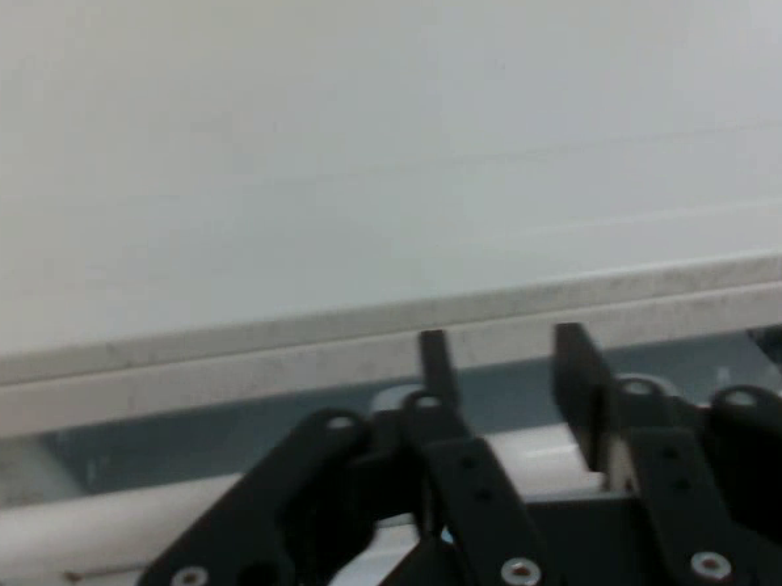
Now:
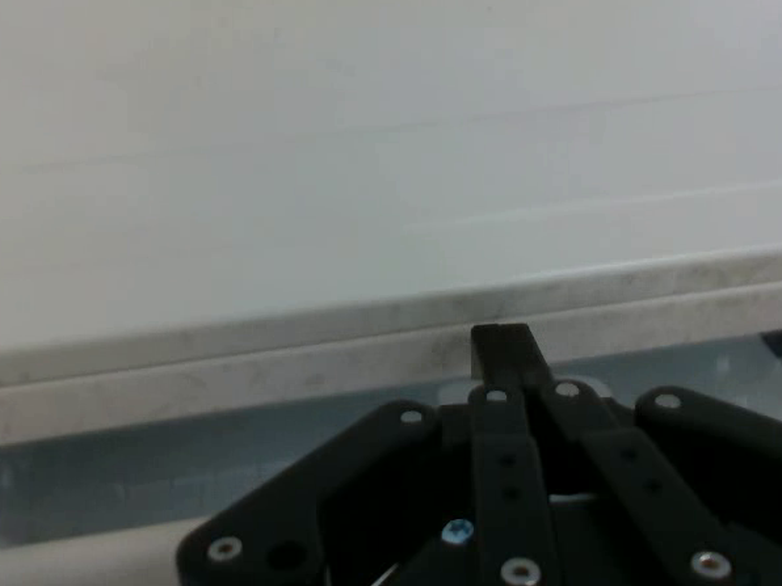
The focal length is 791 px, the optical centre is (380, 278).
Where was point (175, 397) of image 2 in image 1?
[260, 384]
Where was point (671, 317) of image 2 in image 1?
[654, 321]
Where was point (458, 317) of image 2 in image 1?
[479, 315]
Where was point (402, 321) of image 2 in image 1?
[438, 324]
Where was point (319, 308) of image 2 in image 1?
[374, 313]
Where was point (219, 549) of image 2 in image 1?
on the gripper
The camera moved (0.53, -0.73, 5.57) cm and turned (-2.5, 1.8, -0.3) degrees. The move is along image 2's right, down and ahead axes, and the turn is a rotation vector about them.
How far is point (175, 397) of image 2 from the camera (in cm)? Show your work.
In image 1: (260, 384)
Lens distortion: small
Corrected for the turn = (260, 384) rotated by (2.5, -1.8, 0.3) degrees = (235, 349)
Disparity in x = 235 - 175 = 60 px
Pixels from centre = 235 - 380 = -145 px
Depth = (focal length * move right - pixels from centre * move ahead) / disparity = (791 * 0.53 - (-145) * 5.57) / 60 = (419.23 - (-807.65)) / 60 = 1226.88 / 60 = 20.4 cm
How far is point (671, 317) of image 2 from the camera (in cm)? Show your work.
In image 1: (654, 321)
Lens distortion: small
Corrected for the turn = (654, 321) rotated by (2.5, -1.8, 0.3) degrees = (626, 288)
Disparity in x = 626 - 671 = -45 px
Pixels from centre = 626 - 380 = 246 px
Depth = (focal length * move right - pixels from centre * move ahead) / disparity = (791 * 0.53 - 246 * 5.57) / (-45) = (419.23 - 1370.22) / (-45) = -950.99 / (-45) = 21.1 cm
